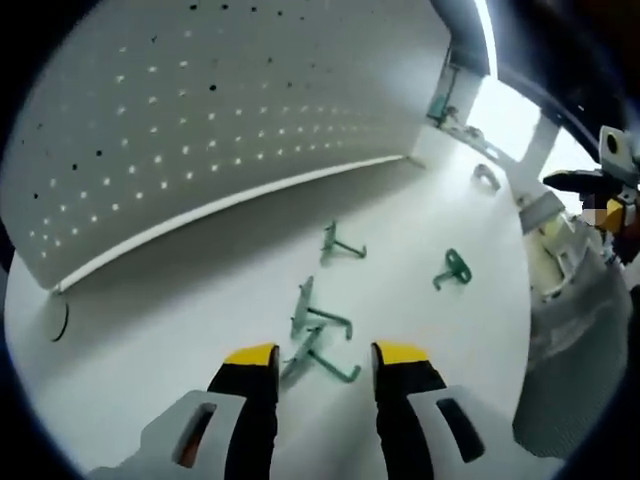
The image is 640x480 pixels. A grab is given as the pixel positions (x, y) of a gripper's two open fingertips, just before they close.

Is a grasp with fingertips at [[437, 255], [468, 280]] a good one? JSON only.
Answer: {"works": false, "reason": "slips"}

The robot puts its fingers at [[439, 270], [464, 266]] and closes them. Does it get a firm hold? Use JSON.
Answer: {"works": true}

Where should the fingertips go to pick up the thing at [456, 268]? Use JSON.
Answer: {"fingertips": [[434, 242], [475, 300]]}

